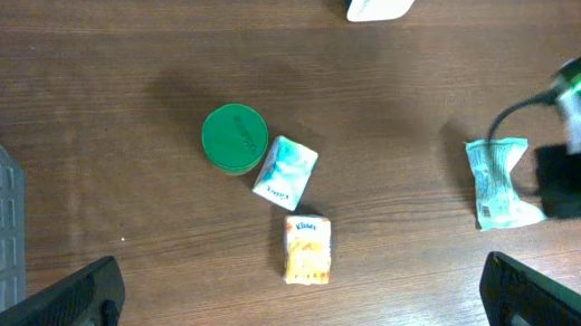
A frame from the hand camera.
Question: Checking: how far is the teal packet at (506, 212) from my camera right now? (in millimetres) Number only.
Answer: 470

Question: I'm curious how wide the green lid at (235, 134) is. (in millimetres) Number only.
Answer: 64

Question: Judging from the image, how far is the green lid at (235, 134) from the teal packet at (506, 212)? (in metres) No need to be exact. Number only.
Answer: 0.36

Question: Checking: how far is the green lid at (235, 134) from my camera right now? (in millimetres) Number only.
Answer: 363

